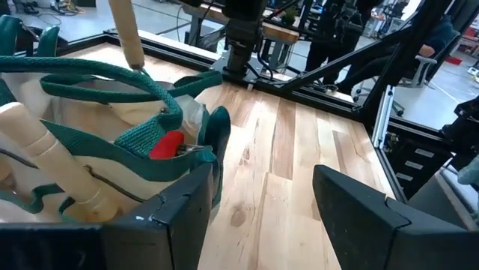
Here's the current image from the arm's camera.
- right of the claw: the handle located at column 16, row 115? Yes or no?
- No.
